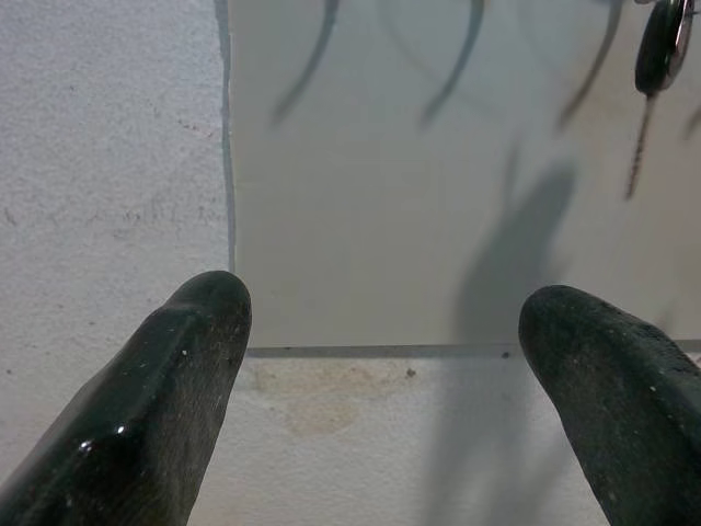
In three-dimensional space, how far apart are the spot at (584, 322) and the spot at (617, 251)?
Roughly 15.6 centimeters.
I'd like the distance from the camera to the spot at (364, 25).
Roughly 17.8 centimeters.
Estimate the camera's range to the spot at (241, 38).
Roughly 17.8 centimeters.
Measure the spot at (516, 203) to the spot at (241, 38), straight line.
Roughly 13.6 centimeters.
The spot at (340, 163) and the spot at (114, 99): distance?
Roughly 9.6 centimeters.
What's the z-distance of the spot at (584, 322) from the camera?
Roughly 8.1 centimeters.
camera to the spot at (617, 251) distance pls
Roughly 21.2 centimeters.
